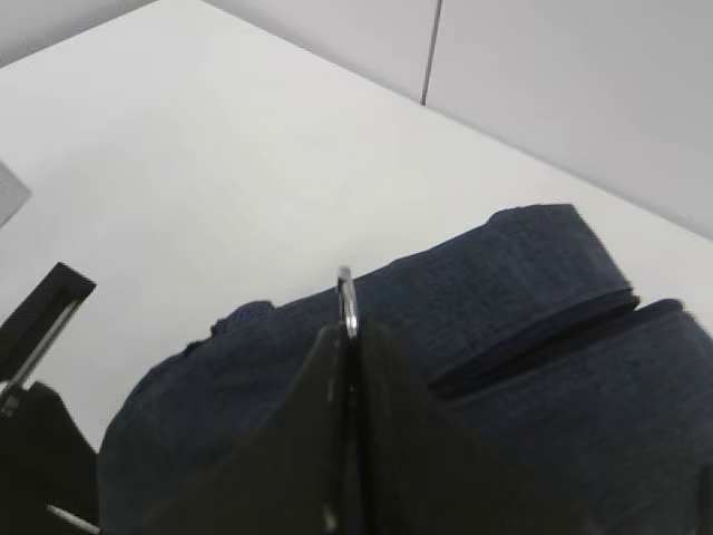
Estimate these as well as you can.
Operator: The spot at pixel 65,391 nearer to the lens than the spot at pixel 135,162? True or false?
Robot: true
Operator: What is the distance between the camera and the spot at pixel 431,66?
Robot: 56.5 cm
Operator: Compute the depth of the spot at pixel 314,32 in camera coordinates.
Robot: 64.9 cm
